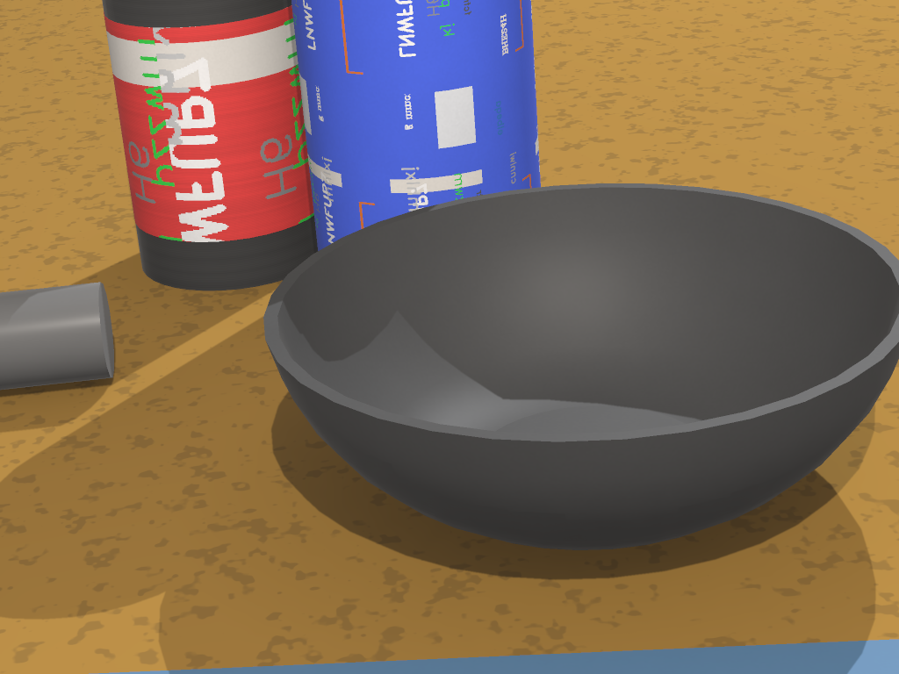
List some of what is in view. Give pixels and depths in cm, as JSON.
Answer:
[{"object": "bowl", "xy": [589, 356], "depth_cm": 43.8}]

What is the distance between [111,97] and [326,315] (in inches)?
12.88

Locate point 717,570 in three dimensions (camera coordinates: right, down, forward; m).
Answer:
(0.054, 0.047, 0.363)

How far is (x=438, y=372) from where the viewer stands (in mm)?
428

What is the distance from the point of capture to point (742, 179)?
1.877 feet

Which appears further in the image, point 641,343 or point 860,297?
point 641,343

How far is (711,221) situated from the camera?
0.43m

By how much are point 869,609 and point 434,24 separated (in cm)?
18.6

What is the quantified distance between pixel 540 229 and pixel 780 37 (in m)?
0.31

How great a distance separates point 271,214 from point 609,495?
0.21 meters

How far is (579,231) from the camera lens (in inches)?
17.52

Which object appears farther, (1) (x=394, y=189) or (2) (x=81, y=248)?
(2) (x=81, y=248)

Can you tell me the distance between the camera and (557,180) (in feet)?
1.92

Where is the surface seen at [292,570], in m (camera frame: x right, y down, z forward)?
(-0.032, 0.048, 0.375)

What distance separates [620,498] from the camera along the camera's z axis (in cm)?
33.2

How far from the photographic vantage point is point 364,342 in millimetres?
419

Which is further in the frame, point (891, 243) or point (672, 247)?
point (891, 243)

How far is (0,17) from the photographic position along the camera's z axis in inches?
33.31
